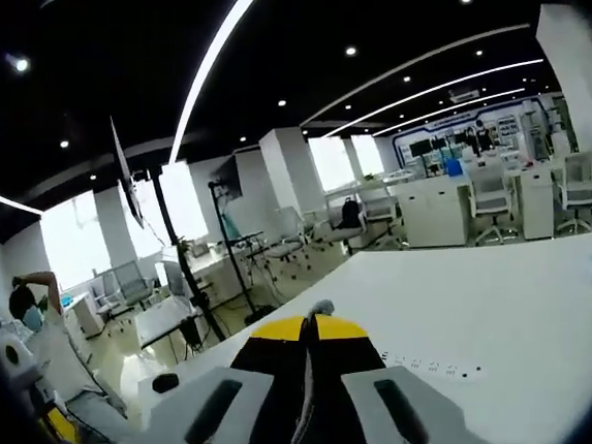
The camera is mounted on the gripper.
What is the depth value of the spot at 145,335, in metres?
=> 0.56
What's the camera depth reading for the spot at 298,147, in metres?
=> 4.62
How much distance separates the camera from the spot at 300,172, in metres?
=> 4.56
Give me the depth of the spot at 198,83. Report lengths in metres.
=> 1.91
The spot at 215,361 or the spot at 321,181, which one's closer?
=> spot at 215,361
